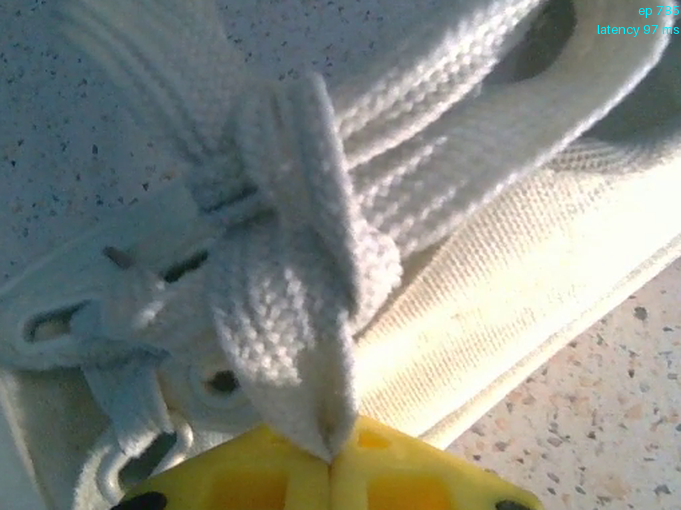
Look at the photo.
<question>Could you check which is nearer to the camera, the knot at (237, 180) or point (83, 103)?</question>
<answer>the knot at (237, 180)</answer>
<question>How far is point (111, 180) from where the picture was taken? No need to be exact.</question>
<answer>18 cm</answer>
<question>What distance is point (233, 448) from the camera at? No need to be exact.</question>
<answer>8 cm</answer>
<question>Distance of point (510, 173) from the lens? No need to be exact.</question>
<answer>6 cm</answer>
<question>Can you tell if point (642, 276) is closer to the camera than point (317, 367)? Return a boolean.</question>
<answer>false</answer>
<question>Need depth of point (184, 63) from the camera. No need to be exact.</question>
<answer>7 cm</answer>
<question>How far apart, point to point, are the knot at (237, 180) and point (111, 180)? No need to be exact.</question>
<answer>14 cm</answer>
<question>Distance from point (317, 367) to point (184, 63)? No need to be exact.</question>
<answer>4 cm</answer>
